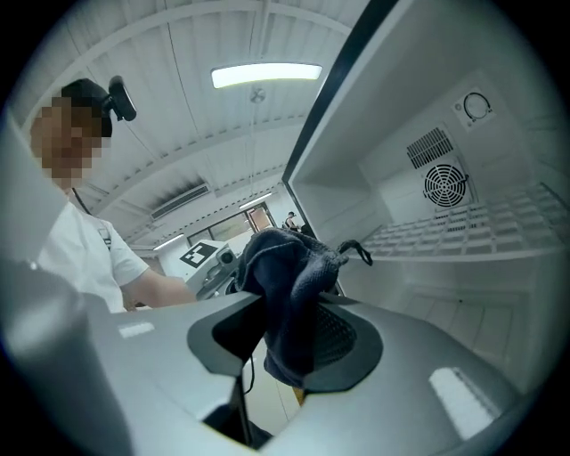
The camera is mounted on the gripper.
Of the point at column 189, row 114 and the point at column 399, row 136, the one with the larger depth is the point at column 189, row 114.
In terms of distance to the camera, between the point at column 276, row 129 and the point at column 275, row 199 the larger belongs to the point at column 275, row 199.
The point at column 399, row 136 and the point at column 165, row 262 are 19.5 feet apart.
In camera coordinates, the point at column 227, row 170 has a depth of 9.5 feet.
